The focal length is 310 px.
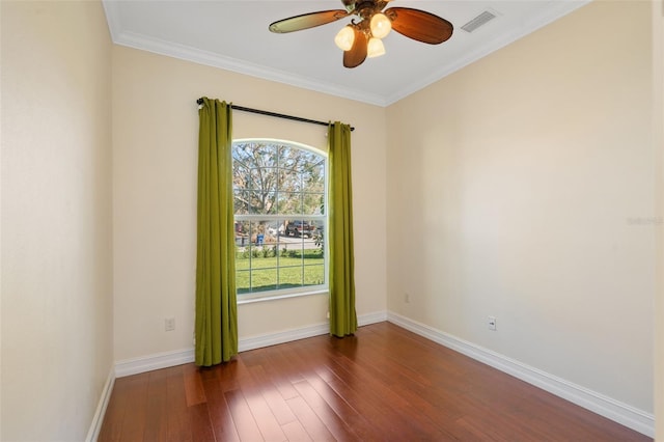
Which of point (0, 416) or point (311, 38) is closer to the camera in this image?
point (0, 416)

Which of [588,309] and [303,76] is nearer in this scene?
[588,309]

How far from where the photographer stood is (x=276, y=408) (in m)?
2.15

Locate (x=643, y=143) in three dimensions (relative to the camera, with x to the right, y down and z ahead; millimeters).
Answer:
(1911, -474, 1892)

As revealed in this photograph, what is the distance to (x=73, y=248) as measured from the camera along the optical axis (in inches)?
58.2

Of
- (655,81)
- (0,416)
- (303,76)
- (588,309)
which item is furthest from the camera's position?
(303,76)

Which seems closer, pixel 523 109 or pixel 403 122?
pixel 523 109

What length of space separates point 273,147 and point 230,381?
2.28 m

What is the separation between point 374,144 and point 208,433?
3.34 m

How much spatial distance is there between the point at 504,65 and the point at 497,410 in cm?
272

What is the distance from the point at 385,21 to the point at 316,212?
7.32 ft

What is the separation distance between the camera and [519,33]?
8.30 ft

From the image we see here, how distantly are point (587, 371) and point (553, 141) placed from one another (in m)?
1.67

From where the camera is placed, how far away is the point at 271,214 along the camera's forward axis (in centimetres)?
337

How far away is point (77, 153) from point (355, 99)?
297 centimetres

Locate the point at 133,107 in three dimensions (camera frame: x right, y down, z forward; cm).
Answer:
(-170, -97, 263)

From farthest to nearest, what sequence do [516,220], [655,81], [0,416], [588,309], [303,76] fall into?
1. [303,76]
2. [516,220]
3. [588,309]
4. [0,416]
5. [655,81]

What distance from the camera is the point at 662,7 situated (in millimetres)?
483

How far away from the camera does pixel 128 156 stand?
261 centimetres

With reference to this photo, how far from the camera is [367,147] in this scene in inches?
154

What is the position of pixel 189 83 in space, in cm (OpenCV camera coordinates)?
(-132, -127, 286)

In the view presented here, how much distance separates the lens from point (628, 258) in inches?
77.7

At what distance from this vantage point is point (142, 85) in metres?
2.67
